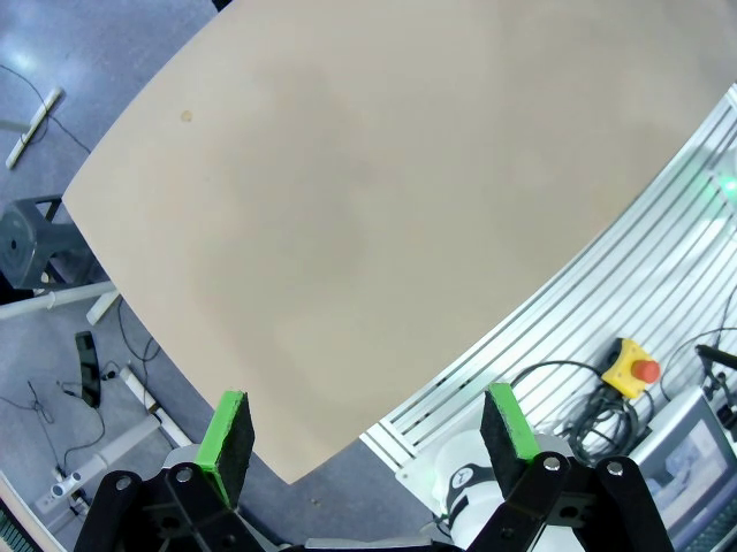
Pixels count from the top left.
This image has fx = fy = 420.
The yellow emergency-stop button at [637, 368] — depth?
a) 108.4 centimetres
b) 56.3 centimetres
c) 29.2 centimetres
b)
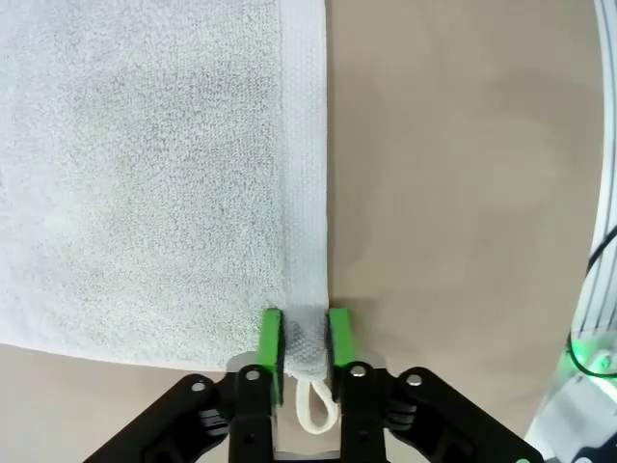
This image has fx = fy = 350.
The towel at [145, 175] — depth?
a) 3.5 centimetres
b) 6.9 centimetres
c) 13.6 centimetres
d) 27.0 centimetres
c)
